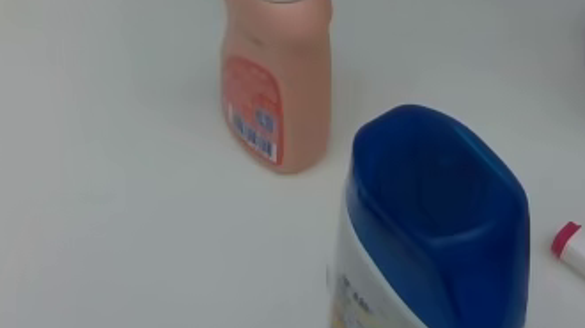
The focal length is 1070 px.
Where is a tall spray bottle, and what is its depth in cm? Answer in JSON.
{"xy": [421, 311], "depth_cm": 26.2}
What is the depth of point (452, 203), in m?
0.25
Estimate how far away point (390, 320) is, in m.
0.27
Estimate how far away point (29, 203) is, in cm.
44.8
